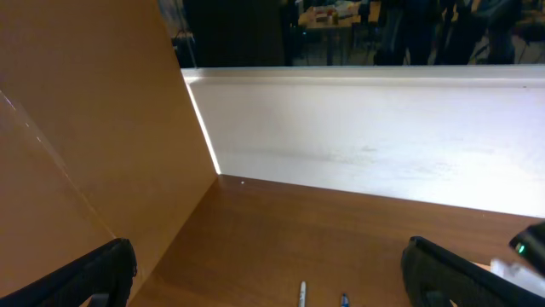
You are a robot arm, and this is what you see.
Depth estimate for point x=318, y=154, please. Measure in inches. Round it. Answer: From where the picture was taken, point x=318, y=154 is about 33 in away.
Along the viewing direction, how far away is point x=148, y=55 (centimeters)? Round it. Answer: In this image, the depth of point x=148, y=55 is roughly 68 cm.
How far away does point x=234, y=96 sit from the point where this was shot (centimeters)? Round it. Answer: Looking through the camera, point x=234, y=96 is about 81 cm away.
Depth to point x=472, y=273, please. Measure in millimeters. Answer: From the lens, point x=472, y=273 is about 66 mm away.
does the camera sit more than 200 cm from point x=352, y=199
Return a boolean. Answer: false
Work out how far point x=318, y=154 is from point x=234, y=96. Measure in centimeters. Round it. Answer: The Euclidean distance from point x=318, y=154 to point x=234, y=96 measures 30 cm.
